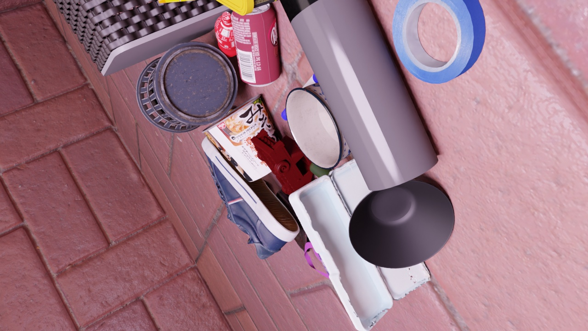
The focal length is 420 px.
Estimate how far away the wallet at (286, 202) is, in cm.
86.6
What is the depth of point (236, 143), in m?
0.706
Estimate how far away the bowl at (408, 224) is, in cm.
51.7
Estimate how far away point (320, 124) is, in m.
0.534
